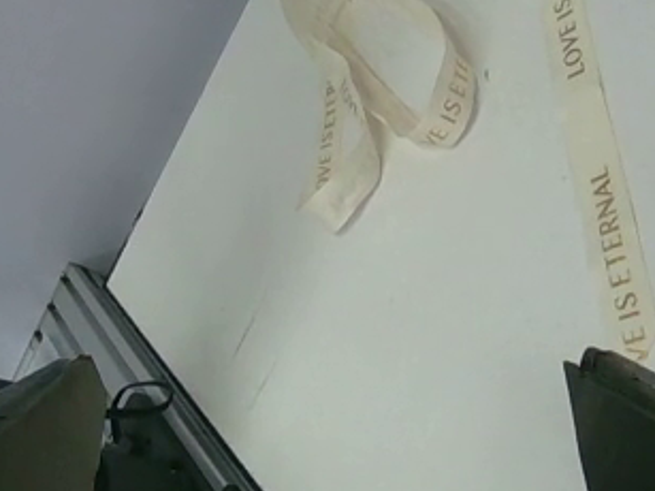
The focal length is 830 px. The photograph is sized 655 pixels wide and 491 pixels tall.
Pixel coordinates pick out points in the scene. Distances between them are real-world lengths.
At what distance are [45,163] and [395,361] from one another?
422mm

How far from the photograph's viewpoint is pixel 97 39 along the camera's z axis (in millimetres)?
708

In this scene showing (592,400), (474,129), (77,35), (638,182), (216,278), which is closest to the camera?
(592,400)

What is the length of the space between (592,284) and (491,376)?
0.065 meters

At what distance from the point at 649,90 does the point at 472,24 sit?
13.2 centimetres

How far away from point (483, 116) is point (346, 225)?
0.108 meters

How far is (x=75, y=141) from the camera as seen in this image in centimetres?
73.6

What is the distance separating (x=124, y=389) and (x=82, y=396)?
493 mm

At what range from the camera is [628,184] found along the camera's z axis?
373 mm

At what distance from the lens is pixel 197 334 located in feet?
1.952

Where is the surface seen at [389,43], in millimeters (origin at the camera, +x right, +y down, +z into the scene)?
(39, -126, 527)

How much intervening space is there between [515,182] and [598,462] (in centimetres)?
30.2

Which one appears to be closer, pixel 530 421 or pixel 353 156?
pixel 530 421

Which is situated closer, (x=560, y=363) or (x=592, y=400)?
(x=592, y=400)

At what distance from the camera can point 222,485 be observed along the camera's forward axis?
20.21 inches

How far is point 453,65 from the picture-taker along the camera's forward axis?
1.493 feet

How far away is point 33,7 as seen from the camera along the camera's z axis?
670 mm

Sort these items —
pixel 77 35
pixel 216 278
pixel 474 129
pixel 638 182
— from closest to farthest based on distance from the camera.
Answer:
pixel 638 182
pixel 474 129
pixel 216 278
pixel 77 35

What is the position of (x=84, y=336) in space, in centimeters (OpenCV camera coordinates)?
(-20.9, 7.8, 71.6)

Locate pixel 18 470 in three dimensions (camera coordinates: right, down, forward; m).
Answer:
(-0.041, 0.030, 0.109)

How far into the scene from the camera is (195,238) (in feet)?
2.092

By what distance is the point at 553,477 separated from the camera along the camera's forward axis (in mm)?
354

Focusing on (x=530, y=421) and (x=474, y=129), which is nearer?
(x=530, y=421)
